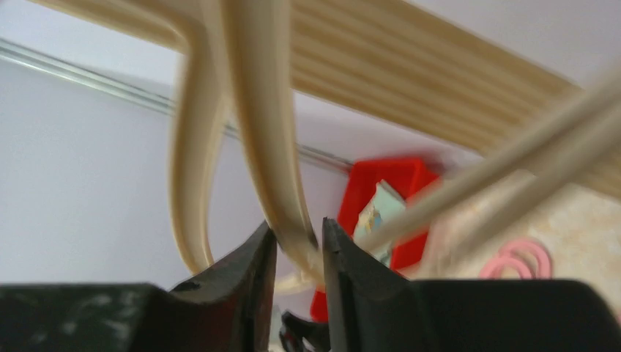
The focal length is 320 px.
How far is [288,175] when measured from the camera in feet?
0.413

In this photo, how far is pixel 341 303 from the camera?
7.7 cm

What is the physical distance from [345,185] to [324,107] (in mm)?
380

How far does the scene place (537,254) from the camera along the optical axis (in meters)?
0.433

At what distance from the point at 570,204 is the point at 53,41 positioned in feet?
2.898

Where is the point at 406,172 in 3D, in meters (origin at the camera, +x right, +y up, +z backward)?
(0.213, 0.012, -0.707)

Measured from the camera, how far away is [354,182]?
87.3 cm

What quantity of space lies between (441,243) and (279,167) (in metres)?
0.563

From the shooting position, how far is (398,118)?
145 mm

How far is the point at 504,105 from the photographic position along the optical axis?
148 millimetres

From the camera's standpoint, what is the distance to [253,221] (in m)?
0.818

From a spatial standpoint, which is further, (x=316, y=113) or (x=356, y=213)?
(x=356, y=213)

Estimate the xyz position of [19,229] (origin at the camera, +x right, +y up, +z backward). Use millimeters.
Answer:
(-609, -107, -654)

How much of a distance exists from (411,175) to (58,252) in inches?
30.72

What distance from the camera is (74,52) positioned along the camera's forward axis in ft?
1.975

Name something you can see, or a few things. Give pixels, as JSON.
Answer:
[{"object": "beige hanger", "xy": [263, 110]}]

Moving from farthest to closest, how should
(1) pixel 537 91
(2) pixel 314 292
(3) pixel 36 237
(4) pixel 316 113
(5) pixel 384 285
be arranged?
(2) pixel 314 292, (3) pixel 36 237, (4) pixel 316 113, (1) pixel 537 91, (5) pixel 384 285

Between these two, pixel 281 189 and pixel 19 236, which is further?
pixel 19 236
